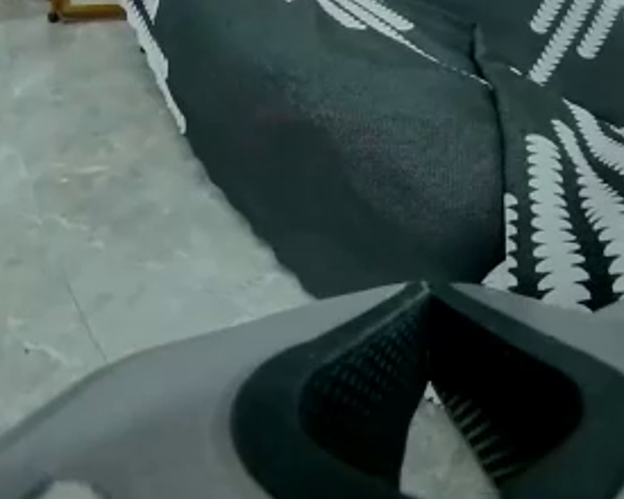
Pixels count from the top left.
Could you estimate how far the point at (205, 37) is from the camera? 488 mm.
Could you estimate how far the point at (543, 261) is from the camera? 274 mm.
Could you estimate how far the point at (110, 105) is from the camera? 794 mm.
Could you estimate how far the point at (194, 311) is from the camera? 582 mm.
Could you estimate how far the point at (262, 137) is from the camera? 479 mm.
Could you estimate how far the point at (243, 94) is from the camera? 467 mm.
